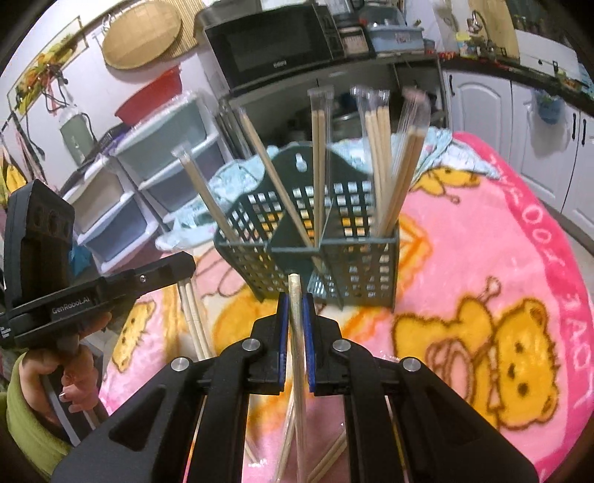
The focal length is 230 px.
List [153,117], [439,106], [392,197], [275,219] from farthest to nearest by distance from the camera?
[439,106] > [153,117] > [275,219] > [392,197]

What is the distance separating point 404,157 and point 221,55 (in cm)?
70.1

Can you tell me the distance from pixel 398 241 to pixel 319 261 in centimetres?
7.3

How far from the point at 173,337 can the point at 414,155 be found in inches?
14.44

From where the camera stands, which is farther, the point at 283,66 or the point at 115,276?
the point at 283,66

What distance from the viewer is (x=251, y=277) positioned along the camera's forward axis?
25.8 centimetres

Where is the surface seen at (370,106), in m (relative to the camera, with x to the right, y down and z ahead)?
(0.065, -0.119, 0.164)

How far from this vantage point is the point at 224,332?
27.2cm

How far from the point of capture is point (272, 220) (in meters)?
0.28

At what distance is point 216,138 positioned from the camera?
660mm

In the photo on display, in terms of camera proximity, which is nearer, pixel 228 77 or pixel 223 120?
pixel 228 77

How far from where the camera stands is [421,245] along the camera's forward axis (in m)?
0.26

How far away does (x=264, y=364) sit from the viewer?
7.1 centimetres

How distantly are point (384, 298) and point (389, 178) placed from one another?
118 millimetres

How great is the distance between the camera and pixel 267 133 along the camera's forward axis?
0.99 meters

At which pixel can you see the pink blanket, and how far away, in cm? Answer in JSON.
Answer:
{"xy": [483, 230], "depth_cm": 23.6}

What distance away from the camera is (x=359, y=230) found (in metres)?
0.26

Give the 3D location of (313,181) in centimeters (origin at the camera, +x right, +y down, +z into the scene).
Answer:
(1.8, -6.1, 21.4)

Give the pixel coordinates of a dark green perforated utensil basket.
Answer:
(327,238)
